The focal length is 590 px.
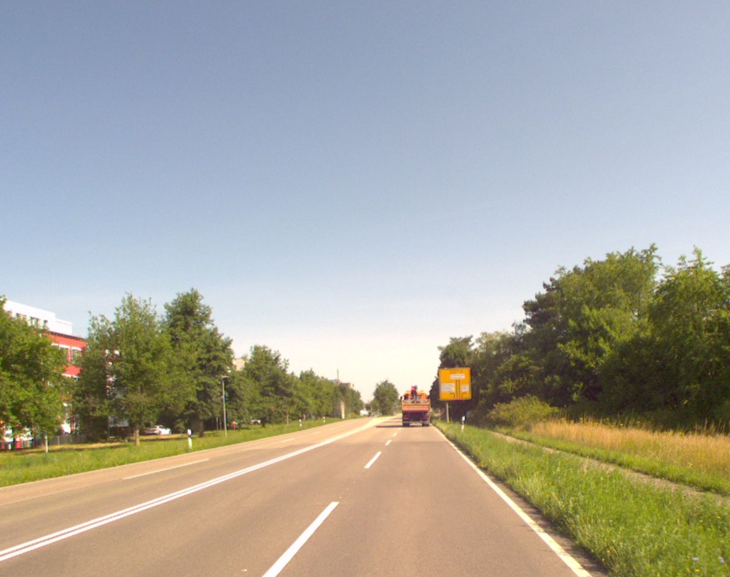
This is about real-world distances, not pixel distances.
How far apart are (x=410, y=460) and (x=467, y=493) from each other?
24.2ft

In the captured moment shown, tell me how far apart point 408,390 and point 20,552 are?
171 ft

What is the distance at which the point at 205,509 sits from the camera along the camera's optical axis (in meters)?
9.20

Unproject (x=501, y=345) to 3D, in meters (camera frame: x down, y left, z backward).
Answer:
(6.96, -16.72, -70.51)

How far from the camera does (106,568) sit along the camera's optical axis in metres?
5.70

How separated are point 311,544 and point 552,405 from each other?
39176 millimetres

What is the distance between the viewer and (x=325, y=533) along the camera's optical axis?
698 centimetres

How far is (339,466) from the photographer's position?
628 inches

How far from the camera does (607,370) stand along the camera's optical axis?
1425 inches

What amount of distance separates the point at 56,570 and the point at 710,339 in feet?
105

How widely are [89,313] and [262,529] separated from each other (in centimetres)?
3991

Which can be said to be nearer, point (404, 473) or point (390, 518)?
point (390, 518)

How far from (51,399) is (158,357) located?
12475mm

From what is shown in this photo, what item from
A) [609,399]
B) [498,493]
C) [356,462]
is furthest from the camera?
[609,399]

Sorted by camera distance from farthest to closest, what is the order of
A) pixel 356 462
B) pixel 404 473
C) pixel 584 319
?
pixel 584 319 → pixel 356 462 → pixel 404 473

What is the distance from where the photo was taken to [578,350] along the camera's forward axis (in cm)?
4242

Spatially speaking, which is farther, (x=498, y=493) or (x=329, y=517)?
(x=498, y=493)

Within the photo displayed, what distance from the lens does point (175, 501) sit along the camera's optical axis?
10.2 m

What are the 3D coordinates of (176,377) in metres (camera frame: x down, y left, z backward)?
(6.83, 14.02, -45.09)

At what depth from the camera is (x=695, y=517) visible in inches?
251

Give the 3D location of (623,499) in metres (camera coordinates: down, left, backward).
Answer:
(2.88, -3.62, -7.55)

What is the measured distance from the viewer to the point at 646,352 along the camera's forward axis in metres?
33.5

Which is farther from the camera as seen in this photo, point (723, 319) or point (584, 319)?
point (584, 319)
